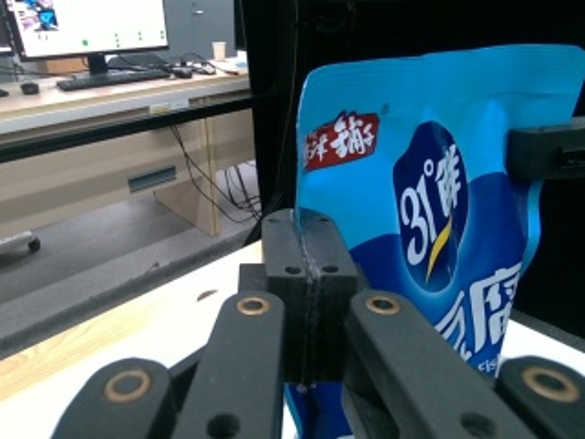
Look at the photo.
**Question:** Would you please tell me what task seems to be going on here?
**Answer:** Gripping or handling a snack pouch

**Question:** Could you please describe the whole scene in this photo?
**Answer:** A dark gripper with jointed fingers is in the foreground, in front of a shiny blue pouch with white Chinese characters and a red label. They are above a pale, wooden-looking surface. Behind them is an office-like area with a desk holding a monitor, a keyboard and a pale cup, with cables hanging below.

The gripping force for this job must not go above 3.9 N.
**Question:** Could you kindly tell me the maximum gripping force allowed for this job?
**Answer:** The maximum gripping force allowed is 3.9 N.

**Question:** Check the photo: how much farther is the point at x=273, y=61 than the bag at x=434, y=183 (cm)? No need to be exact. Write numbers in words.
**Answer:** One hundred twenty-eight centimetres

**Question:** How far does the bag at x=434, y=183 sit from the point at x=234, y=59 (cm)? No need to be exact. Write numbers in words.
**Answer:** Two hundred four centimetres

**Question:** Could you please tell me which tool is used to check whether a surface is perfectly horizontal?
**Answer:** A spirit level

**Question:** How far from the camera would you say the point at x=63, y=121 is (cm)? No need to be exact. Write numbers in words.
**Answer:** One hundred twenty-one centimetres

